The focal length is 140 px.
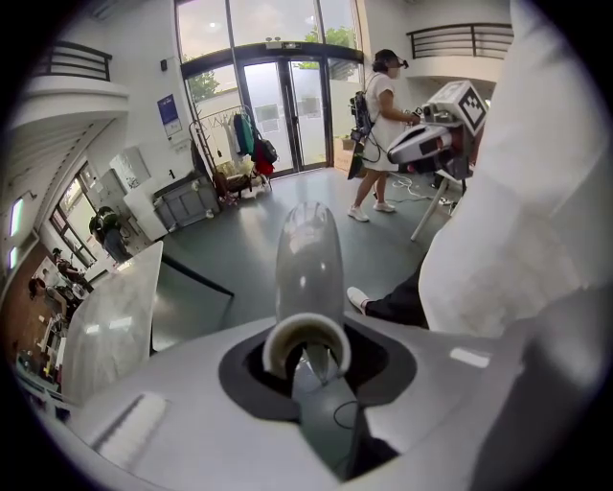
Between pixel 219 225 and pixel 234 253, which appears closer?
pixel 234 253

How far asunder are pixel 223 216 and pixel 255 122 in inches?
71.02

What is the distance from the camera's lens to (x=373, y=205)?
1803 millimetres

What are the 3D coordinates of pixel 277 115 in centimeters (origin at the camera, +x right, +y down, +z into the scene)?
(-57.0, -236.6, 211.1)

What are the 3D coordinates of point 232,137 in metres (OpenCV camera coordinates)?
(-1.131, -1.585, 1.718)

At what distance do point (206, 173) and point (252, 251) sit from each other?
5.861 ft

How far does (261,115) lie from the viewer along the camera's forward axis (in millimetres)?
2024

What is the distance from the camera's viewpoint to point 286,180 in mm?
2774

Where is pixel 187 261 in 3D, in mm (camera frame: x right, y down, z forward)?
(-1440, 206, 1420)

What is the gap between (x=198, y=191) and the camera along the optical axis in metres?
1.865

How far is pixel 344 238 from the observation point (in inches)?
55.92

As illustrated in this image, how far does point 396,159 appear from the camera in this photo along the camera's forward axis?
190mm

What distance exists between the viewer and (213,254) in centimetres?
144.8

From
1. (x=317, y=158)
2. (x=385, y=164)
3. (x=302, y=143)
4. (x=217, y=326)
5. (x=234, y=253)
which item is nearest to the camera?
(x=217, y=326)

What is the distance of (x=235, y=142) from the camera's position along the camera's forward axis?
1769 mm

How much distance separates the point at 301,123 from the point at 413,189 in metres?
2.424

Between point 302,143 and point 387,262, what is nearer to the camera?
point 387,262

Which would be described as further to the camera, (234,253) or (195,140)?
(195,140)

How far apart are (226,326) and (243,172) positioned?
2741 mm

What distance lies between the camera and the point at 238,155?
6.366 feet

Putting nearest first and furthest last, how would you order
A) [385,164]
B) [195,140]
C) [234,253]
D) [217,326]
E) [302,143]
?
1. [217,326]
2. [385,164]
3. [234,253]
4. [195,140]
5. [302,143]

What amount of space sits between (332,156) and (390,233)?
8.117 ft

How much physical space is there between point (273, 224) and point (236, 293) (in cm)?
91.2
